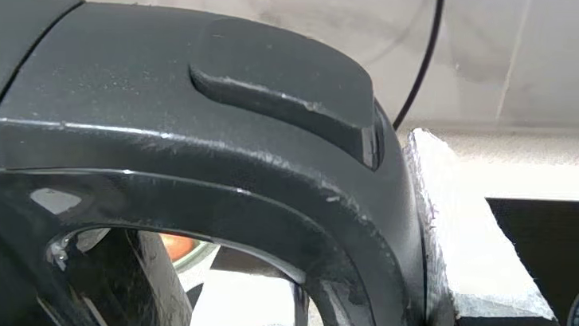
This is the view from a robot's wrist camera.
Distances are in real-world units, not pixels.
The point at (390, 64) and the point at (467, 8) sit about 4 in from each other.
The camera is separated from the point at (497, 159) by 23 in.
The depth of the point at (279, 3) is 19 in.
